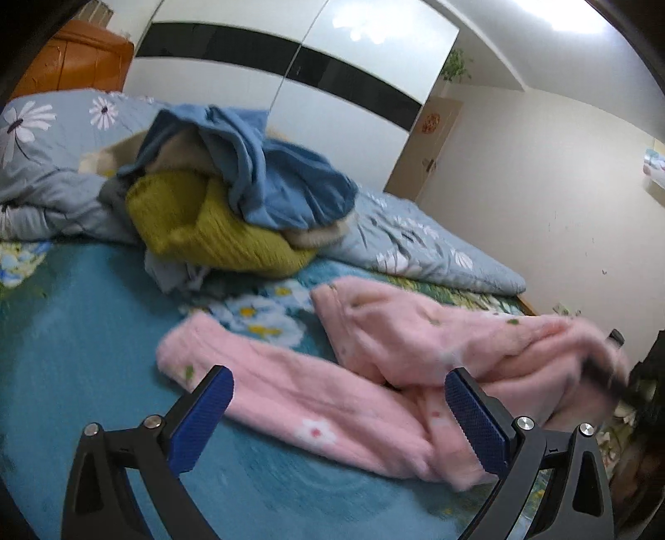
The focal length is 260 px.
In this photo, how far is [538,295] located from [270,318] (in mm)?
2266

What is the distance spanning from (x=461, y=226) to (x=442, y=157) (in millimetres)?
956

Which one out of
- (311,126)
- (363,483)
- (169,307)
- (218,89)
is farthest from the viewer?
(311,126)

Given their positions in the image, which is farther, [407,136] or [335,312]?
[407,136]

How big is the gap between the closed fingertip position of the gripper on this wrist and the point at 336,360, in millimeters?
185

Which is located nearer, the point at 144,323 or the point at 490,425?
the point at 490,425

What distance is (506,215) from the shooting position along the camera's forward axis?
77.30 inches

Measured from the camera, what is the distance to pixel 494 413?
2.77 inches

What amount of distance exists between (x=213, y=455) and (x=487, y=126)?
10.679 ft

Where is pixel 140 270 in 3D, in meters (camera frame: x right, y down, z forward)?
(-0.282, -0.032, 0.287)

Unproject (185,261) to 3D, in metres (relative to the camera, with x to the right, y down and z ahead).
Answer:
(-0.169, -0.035, 0.250)

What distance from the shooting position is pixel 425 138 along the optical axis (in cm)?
275.8

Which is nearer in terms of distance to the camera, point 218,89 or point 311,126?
point 218,89

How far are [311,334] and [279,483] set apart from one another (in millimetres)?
198

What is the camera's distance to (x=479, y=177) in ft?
7.216

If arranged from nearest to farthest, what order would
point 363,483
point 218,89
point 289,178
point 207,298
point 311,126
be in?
point 363,483 < point 207,298 < point 289,178 < point 218,89 < point 311,126

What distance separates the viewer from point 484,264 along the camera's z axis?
828mm

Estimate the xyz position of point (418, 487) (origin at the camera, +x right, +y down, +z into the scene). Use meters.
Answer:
(0.081, 0.194, 0.190)

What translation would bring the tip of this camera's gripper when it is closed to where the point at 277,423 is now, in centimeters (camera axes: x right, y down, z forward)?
(-5.0, 7.6, 6.1)

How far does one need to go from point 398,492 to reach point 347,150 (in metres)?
1.863

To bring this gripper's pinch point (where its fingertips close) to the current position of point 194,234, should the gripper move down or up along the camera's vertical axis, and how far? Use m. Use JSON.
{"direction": "up", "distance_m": 0.095}

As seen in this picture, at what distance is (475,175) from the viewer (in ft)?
7.364

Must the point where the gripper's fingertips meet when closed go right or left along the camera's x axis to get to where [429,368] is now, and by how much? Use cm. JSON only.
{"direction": "right", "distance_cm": 8.6}

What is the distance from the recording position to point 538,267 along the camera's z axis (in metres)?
1.695

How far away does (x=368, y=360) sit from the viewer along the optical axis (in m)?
0.253

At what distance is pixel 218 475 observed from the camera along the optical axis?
146mm

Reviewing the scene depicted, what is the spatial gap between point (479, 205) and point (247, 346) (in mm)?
2697
